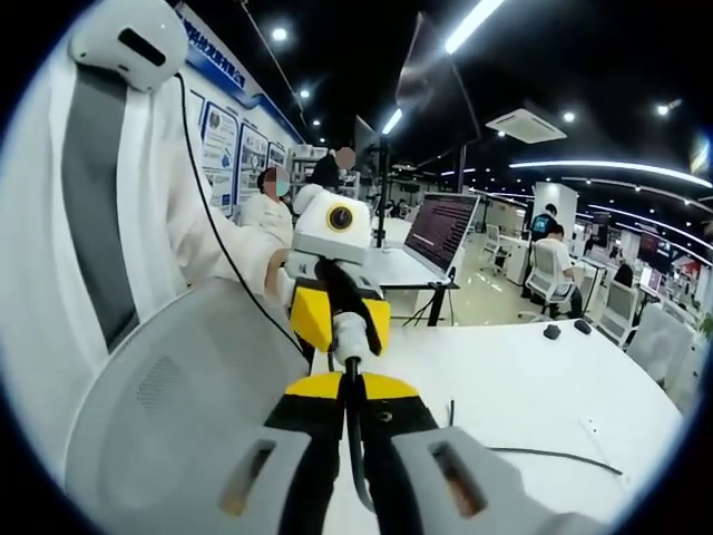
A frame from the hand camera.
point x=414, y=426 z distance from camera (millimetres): 63
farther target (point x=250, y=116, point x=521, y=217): point x=521, y=217
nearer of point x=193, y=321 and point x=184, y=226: point x=193, y=321
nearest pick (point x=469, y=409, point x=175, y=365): point x=175, y=365
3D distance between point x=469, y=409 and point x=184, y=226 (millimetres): 576
